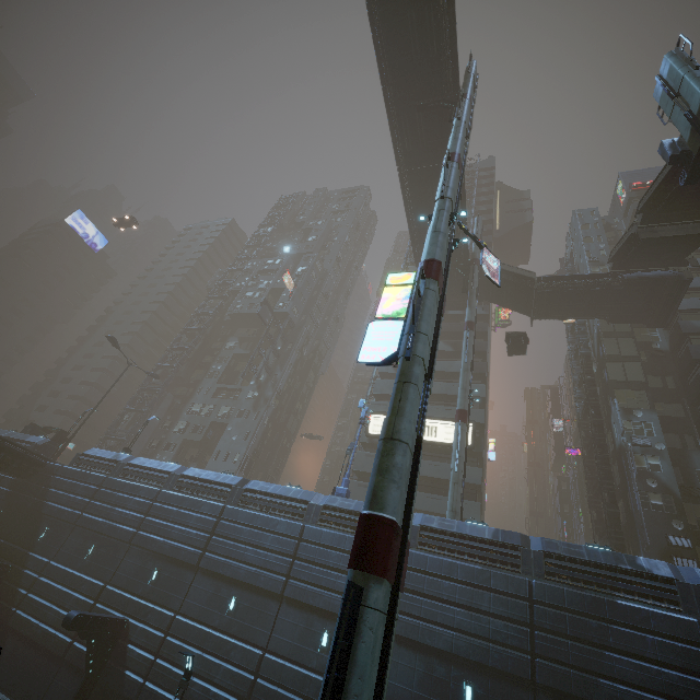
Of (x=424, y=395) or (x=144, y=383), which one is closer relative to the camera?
(x=424, y=395)

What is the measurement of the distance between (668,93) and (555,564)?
80.2ft

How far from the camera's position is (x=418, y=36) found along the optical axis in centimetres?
2481

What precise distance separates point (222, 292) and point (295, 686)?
6458 centimetres

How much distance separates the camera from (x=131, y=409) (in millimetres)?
50344

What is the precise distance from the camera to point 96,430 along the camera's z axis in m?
63.8

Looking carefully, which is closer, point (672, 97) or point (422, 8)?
point (672, 97)

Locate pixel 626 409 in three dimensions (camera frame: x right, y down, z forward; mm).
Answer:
(23943, 5168, 30344)

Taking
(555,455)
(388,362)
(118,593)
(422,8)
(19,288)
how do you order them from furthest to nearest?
1. (19,288)
2. (555,455)
3. (422,8)
4. (118,593)
5. (388,362)

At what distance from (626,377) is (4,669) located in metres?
49.8

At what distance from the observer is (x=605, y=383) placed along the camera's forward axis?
109 feet

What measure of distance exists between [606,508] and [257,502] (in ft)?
87.4

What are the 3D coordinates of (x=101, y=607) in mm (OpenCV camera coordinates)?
(-14985, 15512, 21078)

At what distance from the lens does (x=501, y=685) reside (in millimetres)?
14383

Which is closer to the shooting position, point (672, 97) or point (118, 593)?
point (672, 97)

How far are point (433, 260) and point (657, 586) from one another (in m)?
17.2

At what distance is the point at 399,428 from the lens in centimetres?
877

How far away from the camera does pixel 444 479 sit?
104 feet

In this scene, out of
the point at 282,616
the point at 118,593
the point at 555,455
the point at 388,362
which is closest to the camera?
the point at 388,362

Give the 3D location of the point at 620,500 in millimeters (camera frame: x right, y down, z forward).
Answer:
(22224, 12347, 28734)

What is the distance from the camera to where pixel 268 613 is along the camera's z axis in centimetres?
1852

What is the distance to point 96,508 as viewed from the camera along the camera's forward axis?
26016mm

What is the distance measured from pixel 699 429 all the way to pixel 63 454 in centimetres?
8217
